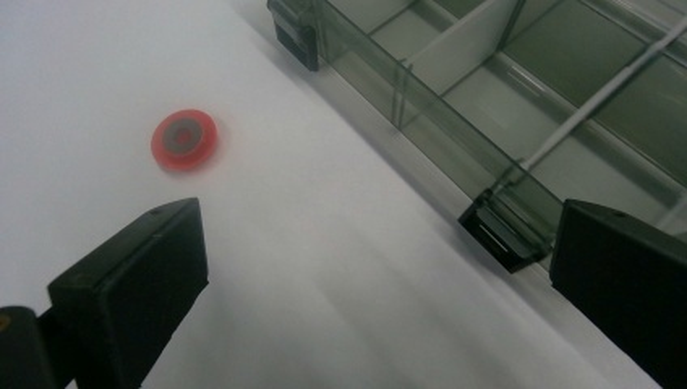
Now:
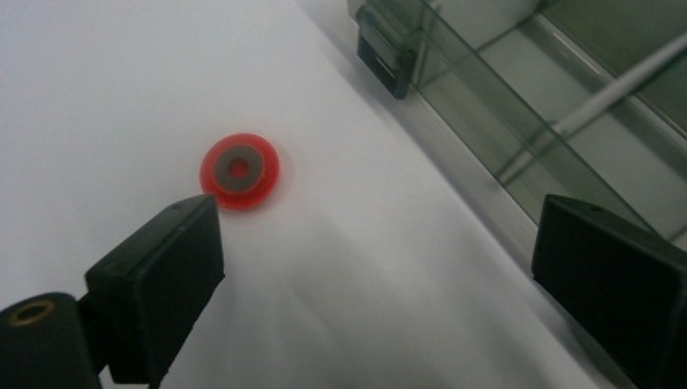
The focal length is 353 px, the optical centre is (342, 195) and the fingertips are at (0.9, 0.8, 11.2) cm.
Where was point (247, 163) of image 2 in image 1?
[189, 132]
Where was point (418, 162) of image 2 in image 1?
[333, 120]
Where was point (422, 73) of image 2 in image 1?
[327, 48]
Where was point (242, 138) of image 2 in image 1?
[185, 113]
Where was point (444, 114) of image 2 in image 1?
[351, 79]
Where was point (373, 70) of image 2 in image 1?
[292, 51]
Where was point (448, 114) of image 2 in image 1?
[351, 78]
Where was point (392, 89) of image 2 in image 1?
[305, 63]
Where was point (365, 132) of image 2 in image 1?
[288, 100]
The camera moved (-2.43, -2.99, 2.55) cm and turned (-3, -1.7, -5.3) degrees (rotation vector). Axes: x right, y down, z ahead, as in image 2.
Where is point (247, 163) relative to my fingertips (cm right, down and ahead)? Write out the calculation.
Match in image 1: (189, 132)
Lens distortion: small
With the camera's turn undone = (189, 132) rotated by (3, 1.7, 5.3) degrees = (207, 100)
Parallax in y = 100 − 163 = -63 px
Pixels from centre = 100 − 195 = -95 px
Depth = (focal length × move down − pixels from centre × move ahead) / parallax = (353 × (-2.99) − (-95) × 2.55) / (-63) = (-1055.47 − (-242.25)) / (-63) = -813.22 / (-63) = 12.9 cm
Right of the camera = (x − centre x) × depth / focal length = (247 − 342) × 12.9 / 353 = -3.5 cm
Down from the camera = (y − centre y) × depth / focal length = (163 − 195) × 12.9 / 353 = -1.2 cm
Offset = (right, down, depth) − fingertips = (-3.5, -1.2, 12.9) − (0.9, 0.8, 11.2) = (-4.4, -2.0, 1.7) cm
Between the fingers? no
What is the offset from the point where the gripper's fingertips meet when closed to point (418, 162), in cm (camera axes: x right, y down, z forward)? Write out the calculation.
Match in image 1: (333, 120)
Lens distortion: small
With the camera's turn undone = (333, 120) rotated by (3, 1.7, 5.3) degrees = (351, 100)
Parallax in x = 351 − 418 = -67 px
Pixels from centre = 351 − 342 = 9 px
Depth = (focal length × move right − pixels from centre × move ahead) / parallax = (353 × (-2.43) − 9 × 2.55) / (-67) = (-857.79 − 22.95) / (-67) = -880.74 / (-67) = 13.1 cm
Right of the camera = (x − centre x) × depth / focal length = (418 − 342) × 13.1 / 353 = 2.8 cm
Down from the camera = (y − centre y) × depth / focal length = (162 − 195) × 13.1 / 353 = -1.2 cm
Offset = (right, down, depth) − fingertips = (2.8, -1.2, 13.1) − (0.9, 0.8, 11.2) = (1.9, -2.0, 1.9) cm
Between the fingers? no
